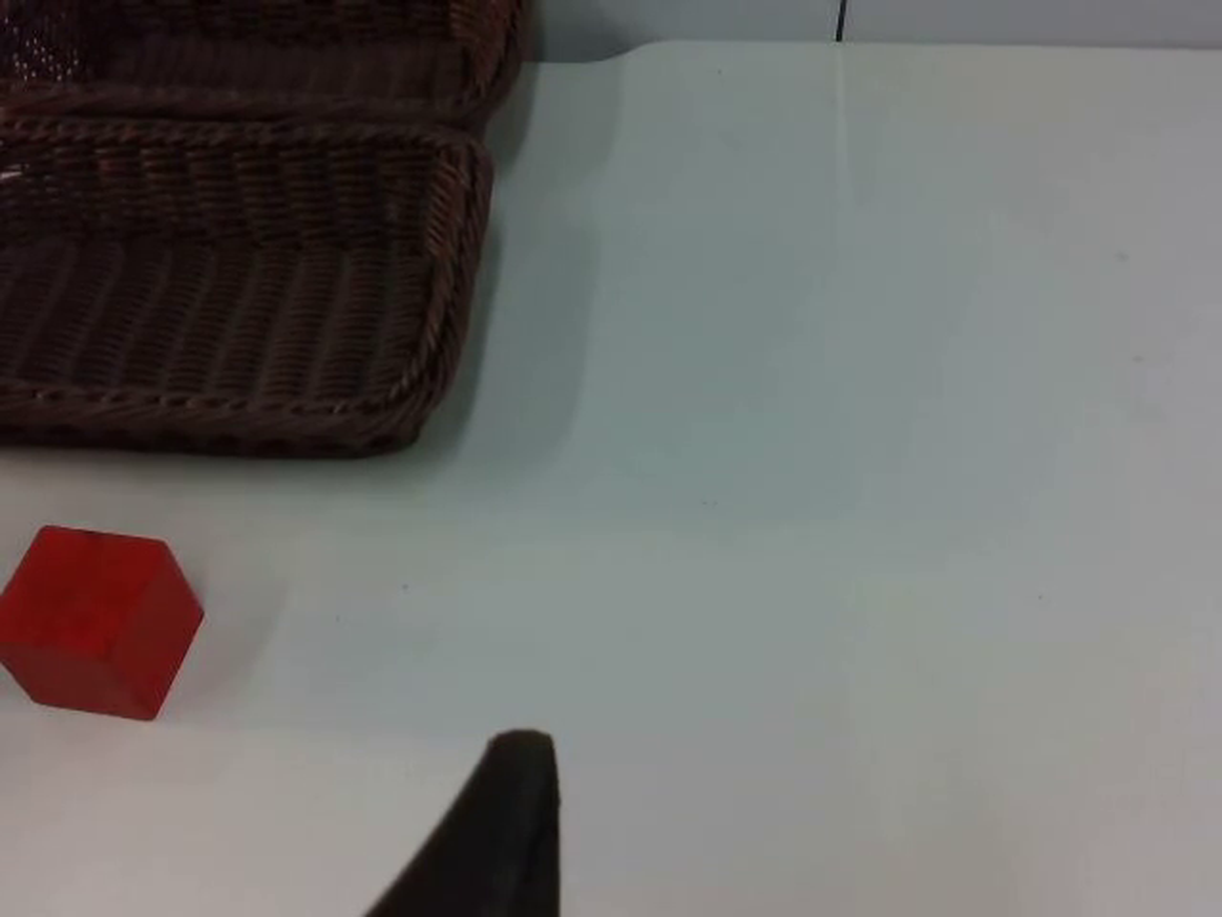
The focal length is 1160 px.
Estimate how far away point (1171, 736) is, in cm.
41.6
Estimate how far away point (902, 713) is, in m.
0.425
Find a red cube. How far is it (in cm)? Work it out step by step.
Position in the image: (100, 610)
Opposite edges: (86, 711), (111, 535)
Span in pixels = √((111 − 86)² + (711 − 535)²) = 178 px
Actual span ≈ 6.6 cm
Depth = focal length × actual span / span in pixels = 1160 × 6.6 / 178 = 43.0 cm
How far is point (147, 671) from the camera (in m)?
0.425
